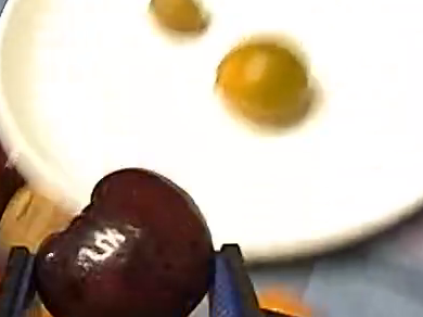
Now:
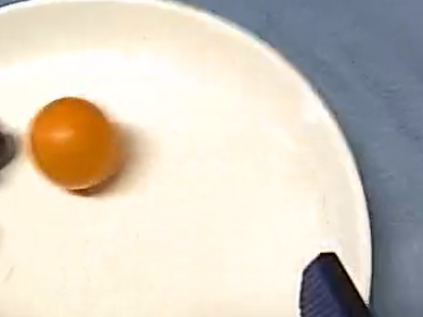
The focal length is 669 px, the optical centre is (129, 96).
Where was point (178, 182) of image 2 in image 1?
out of view
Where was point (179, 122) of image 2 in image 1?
out of view
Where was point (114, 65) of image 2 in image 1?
out of view
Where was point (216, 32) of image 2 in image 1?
out of view
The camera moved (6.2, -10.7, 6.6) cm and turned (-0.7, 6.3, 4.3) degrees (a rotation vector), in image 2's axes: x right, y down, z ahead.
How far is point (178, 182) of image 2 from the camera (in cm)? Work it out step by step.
In image 1: out of view, so can't triangulate
Depth by eye ≈ 27.2 cm
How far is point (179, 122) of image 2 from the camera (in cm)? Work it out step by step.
In image 1: out of view, so can't triangulate
Depth by eye ≈ 28.6 cm
